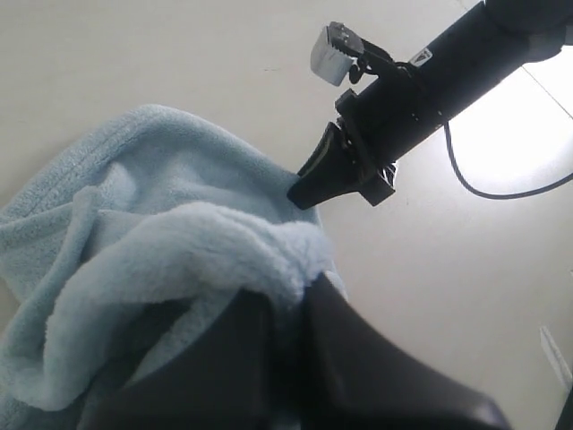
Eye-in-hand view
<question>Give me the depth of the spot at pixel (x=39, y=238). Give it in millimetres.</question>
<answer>300 mm</answer>
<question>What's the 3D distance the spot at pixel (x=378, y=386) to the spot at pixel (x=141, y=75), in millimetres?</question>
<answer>419 mm</answer>
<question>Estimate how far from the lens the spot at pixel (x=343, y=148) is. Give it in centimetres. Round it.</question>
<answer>33 cm</answer>
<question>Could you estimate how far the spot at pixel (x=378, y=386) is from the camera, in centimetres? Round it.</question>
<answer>6 cm</answer>
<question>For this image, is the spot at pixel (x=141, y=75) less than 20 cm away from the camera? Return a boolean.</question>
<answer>false</answer>
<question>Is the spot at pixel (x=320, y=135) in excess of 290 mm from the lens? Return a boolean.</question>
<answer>true</answer>
